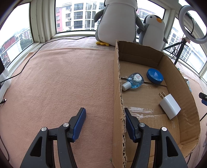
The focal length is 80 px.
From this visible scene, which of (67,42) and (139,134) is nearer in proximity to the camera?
(139,134)

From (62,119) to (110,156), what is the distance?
0.311 feet

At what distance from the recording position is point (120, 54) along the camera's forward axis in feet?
0.688

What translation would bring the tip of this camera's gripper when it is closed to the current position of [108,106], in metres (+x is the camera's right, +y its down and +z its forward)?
(0.008, -0.002, 0.004)

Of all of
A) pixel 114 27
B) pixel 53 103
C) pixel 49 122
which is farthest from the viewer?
pixel 114 27

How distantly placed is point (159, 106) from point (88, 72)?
0.585ft

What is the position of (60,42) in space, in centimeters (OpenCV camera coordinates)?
(-22.0, -22.9, 30.8)

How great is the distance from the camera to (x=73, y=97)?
5.48 inches

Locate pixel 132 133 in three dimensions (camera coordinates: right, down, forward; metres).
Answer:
(0.030, 0.048, 0.070)

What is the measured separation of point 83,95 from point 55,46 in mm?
311

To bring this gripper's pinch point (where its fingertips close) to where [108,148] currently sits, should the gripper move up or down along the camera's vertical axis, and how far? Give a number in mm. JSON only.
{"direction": "down", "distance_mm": 54}

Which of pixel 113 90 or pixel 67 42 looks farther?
pixel 67 42

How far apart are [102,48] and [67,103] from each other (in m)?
0.241

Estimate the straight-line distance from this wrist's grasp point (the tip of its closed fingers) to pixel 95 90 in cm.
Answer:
4.0

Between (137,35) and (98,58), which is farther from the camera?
(137,35)

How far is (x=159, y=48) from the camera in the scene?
0.296 metres

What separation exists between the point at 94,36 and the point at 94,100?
1.234ft

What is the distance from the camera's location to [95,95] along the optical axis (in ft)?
0.480

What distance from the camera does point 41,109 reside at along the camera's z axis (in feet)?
0.371

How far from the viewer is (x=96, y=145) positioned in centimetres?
9.4

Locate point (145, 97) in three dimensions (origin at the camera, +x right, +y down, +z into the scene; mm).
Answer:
(88, 20, 151)

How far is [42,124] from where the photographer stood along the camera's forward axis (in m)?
0.097

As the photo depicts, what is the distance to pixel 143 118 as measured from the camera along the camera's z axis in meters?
0.121

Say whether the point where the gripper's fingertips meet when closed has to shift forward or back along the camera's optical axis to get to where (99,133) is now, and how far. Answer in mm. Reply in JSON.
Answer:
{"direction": "back", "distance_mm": 24}

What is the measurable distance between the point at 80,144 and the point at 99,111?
0.065 meters

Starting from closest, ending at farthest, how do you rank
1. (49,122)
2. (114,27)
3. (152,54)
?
(49,122), (152,54), (114,27)

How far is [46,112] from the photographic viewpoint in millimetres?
112
